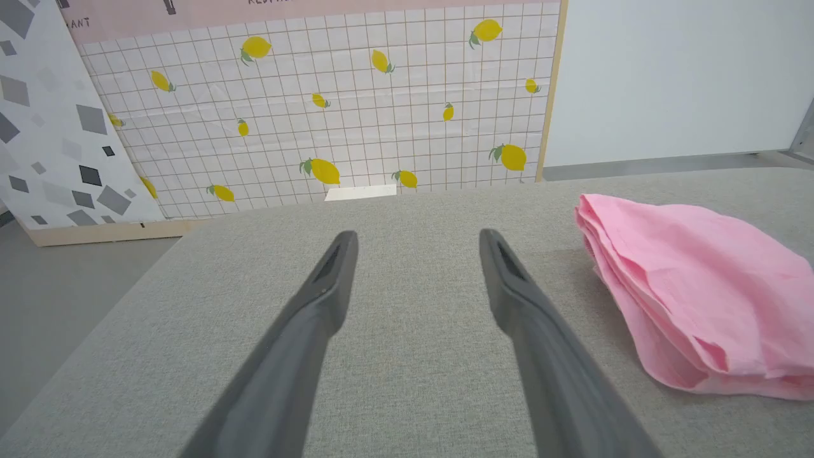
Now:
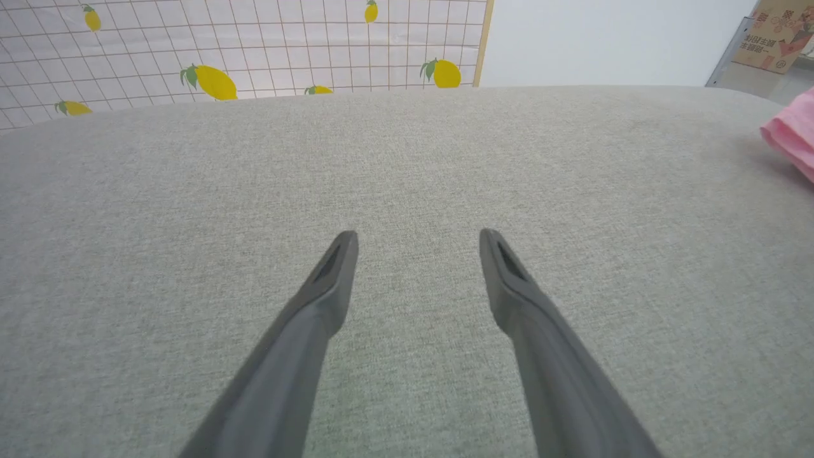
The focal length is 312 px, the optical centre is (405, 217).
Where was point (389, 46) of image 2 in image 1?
[462, 137]
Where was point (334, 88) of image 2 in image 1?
[415, 171]
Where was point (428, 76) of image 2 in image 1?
[496, 158]
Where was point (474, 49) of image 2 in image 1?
[538, 134]
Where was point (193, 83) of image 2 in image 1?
[308, 171]
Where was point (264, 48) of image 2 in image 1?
[364, 144]
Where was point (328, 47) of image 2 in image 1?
[413, 141]
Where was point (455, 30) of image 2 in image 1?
[519, 120]
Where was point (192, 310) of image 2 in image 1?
[371, 357]
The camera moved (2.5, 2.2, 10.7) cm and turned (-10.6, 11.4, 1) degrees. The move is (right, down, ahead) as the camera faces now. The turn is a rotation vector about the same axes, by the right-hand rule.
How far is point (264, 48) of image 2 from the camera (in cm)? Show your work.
Same point in image 1: (364, 144)
Lens distortion: small
Without the rotation = (364, 144) rotated by (10.6, -11.4, -1) degrees = (291, 75)
Parallax in x = 291 − 264 = 27 px
Pixels from centre = 291 − 405 = -114 px
Depth = (focal length × move right − pixels from centre × move ahead) ÷ parallax = (312 × 2.5 − (-114) × 10.7) ÷ 27 = (780 − (-1219.8)) ÷ 27 = 1999.8 ÷ 27 = 74.1 cm
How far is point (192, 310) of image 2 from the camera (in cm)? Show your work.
Same point in image 1: (371, 357)
Lens distortion: small
Without the rotation = (371, 357) rotated by (10.6, -11.4, -1) degrees = (312, 297)
Parallax in x = 312 − 192 = 120 px
Pixels from centre = 312 − 405 = -93 px
Depth = (focal length × move right − pixels from centre × move ahead) ÷ parallax = (312 × 2.5 − (-93) × 10.7) ÷ 120 = (780 − (-995.1)) ÷ 120 = 1775.1 ÷ 120 = 14.8 cm
